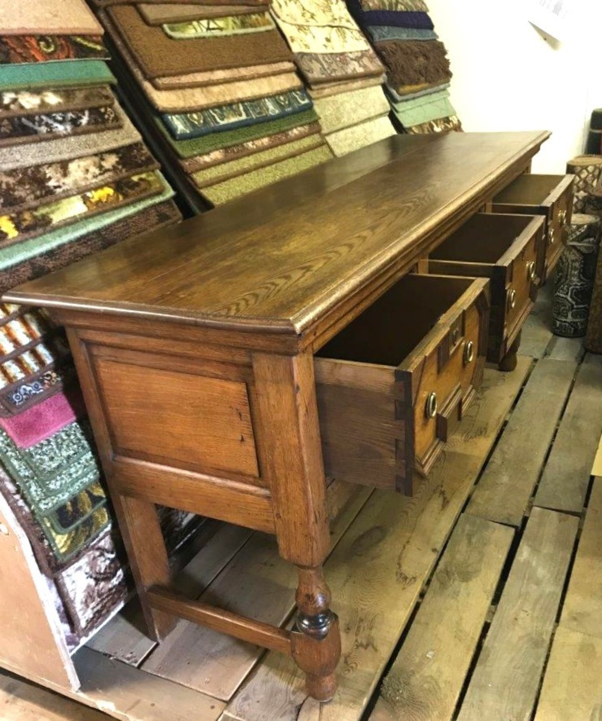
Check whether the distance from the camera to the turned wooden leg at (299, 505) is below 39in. no
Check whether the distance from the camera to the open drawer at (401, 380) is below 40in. no
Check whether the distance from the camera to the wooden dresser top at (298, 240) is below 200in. yes
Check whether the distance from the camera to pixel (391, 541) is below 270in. yes
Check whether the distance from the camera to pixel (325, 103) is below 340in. yes
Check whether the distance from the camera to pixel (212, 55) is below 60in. no
